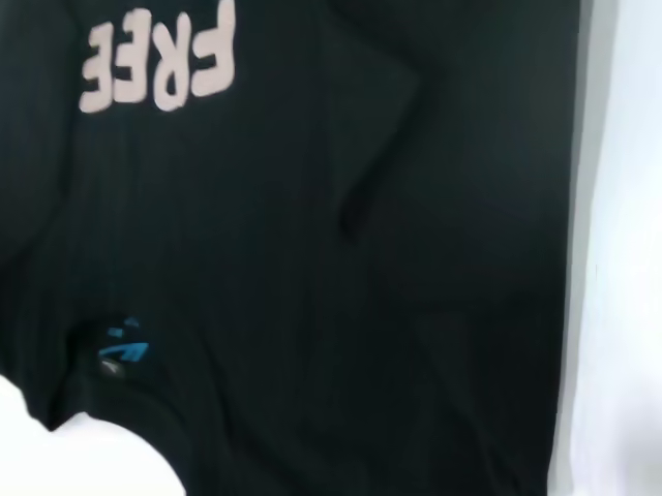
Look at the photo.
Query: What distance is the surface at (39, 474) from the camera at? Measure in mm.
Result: Roughly 435 mm
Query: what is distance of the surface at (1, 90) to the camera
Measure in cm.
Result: Roughly 46.5 cm
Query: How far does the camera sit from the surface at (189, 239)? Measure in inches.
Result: Roughly 13.1 in
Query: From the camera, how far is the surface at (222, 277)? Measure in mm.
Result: Roughly 314 mm
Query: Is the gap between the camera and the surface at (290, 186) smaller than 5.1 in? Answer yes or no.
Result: No
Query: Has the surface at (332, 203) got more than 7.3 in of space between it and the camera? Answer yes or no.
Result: Yes
